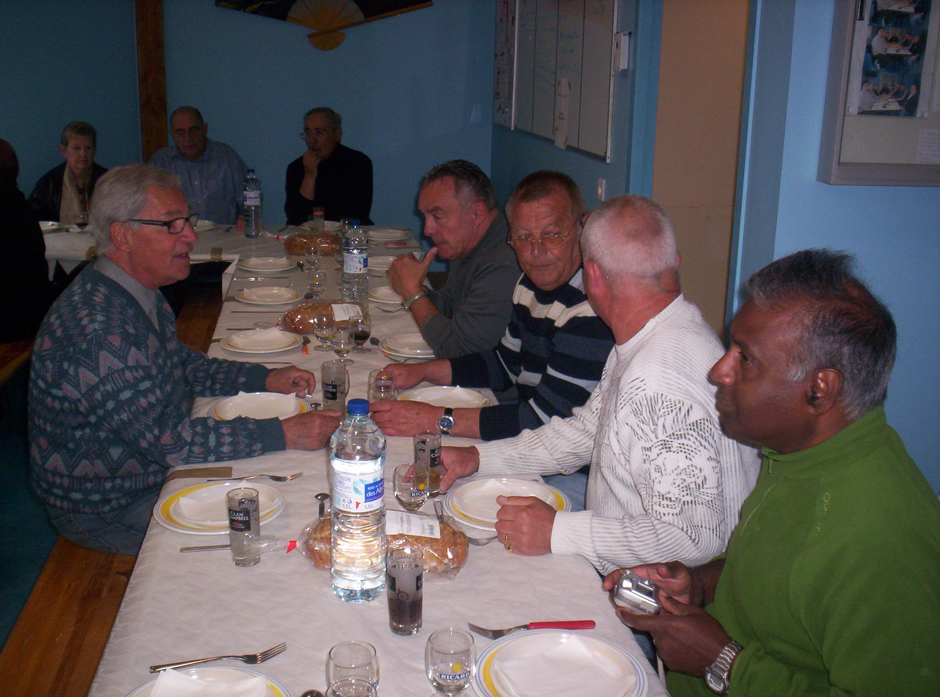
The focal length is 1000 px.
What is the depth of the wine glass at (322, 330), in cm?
301.2
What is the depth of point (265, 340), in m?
2.933
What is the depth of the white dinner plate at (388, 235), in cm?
470.2
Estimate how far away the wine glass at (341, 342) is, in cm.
281.3
